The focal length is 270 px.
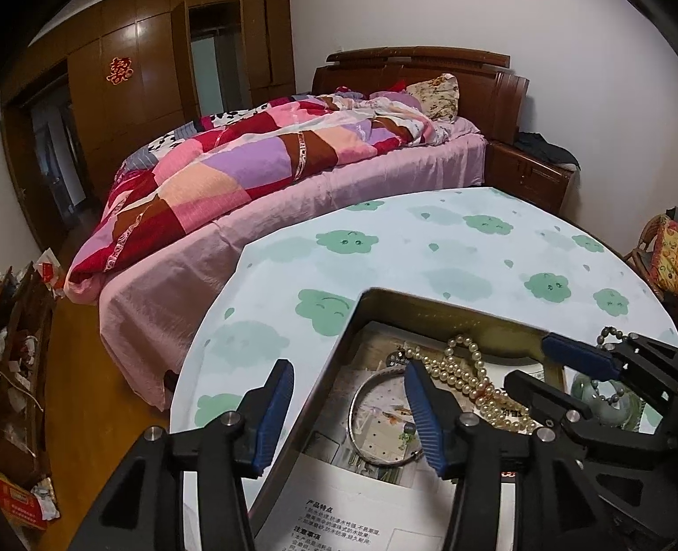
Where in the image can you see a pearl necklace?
(472,371)

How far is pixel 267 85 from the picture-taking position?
8.457ft

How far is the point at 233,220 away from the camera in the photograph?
2.227 feet

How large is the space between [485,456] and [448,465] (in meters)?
0.01

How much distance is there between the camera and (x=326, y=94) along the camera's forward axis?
2.20 meters

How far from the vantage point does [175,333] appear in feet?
2.14

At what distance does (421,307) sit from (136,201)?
0.96 meters

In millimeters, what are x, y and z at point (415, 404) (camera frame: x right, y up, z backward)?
(30, -51, -97)

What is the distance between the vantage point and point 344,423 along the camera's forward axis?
0.497ft

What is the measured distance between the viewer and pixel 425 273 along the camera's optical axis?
0.26 metres

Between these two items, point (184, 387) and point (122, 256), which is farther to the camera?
point (122, 256)

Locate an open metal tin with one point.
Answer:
(367, 302)

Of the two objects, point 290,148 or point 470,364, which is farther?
point 290,148

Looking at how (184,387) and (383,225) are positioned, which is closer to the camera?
(184,387)

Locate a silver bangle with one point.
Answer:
(358,415)

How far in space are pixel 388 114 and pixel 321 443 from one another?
4.622ft

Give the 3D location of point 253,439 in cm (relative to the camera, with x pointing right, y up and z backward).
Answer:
(-2.6, -4.8, -6.8)

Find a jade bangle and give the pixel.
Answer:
(606, 412)

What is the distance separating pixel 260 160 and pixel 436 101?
1.24 meters

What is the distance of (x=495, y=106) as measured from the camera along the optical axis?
1.19 meters

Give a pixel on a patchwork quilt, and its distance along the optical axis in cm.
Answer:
(265, 163), 74.2 cm

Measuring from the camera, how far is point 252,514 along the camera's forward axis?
0.08m

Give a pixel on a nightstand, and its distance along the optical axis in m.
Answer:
(528, 171), 1.149 m
